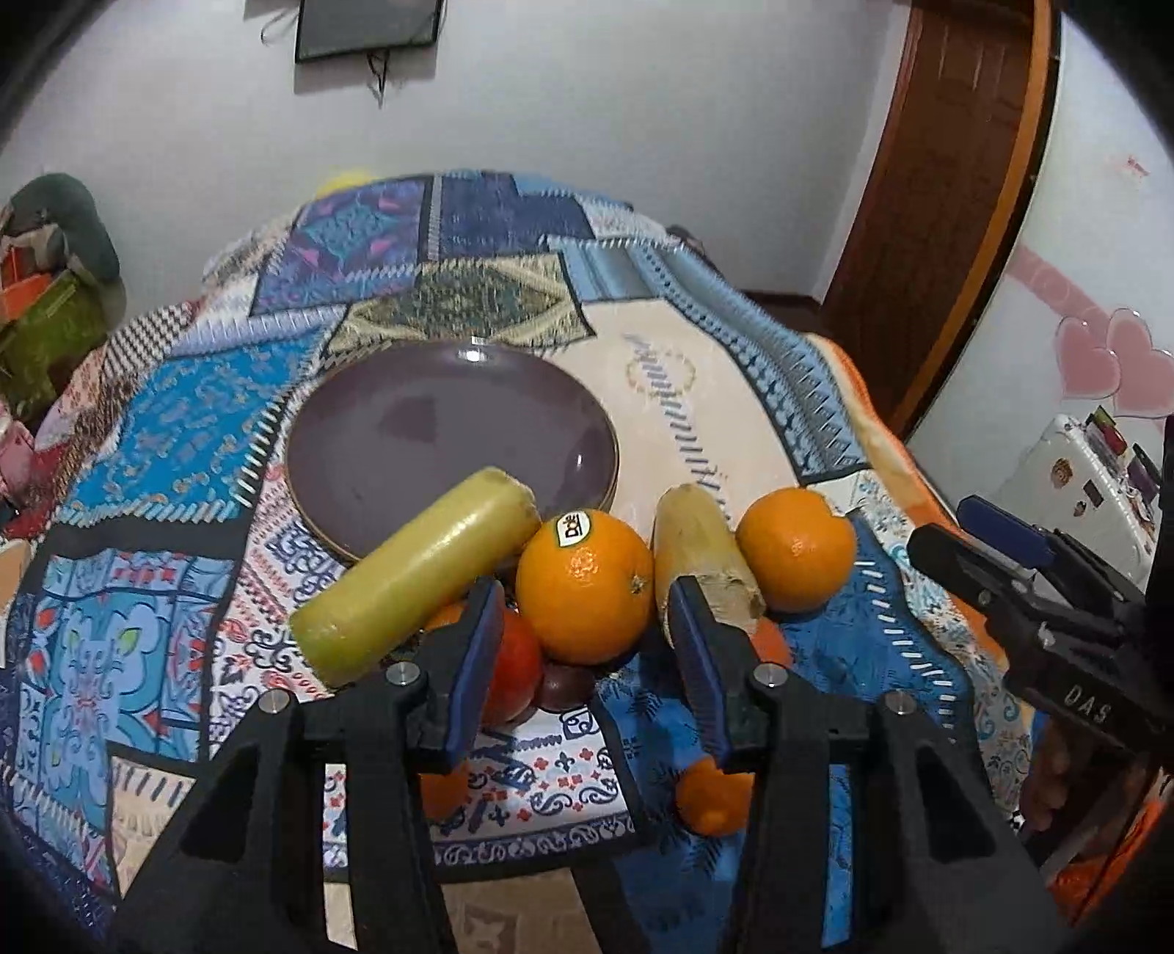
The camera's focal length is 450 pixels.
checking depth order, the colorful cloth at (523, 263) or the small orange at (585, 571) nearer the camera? the small orange
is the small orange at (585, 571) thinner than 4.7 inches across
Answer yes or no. yes
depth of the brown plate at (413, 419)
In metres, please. approximately 0.27 metres
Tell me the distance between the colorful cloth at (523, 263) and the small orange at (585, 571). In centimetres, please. approximately 42 centimetres
